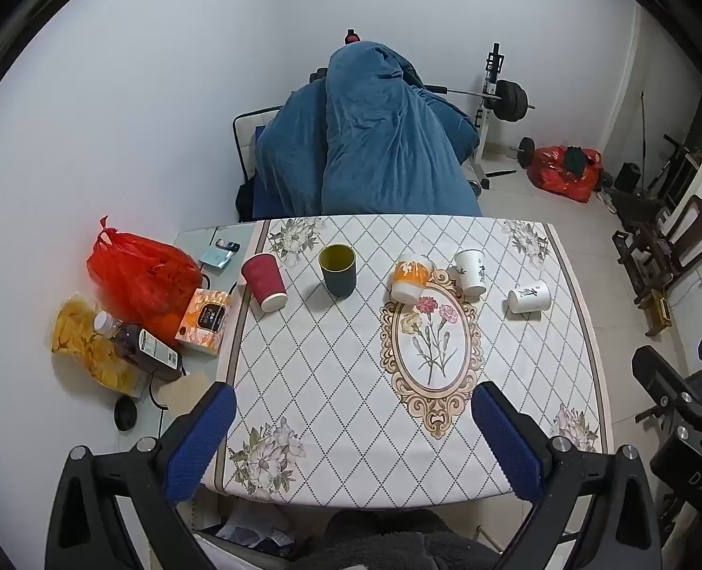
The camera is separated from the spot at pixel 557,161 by 173 centimetres.
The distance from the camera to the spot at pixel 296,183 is 94 centimetres.
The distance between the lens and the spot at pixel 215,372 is 54 centimetres.
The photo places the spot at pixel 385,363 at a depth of 53 centimetres.
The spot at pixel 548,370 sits 49 centimetres from the camera.
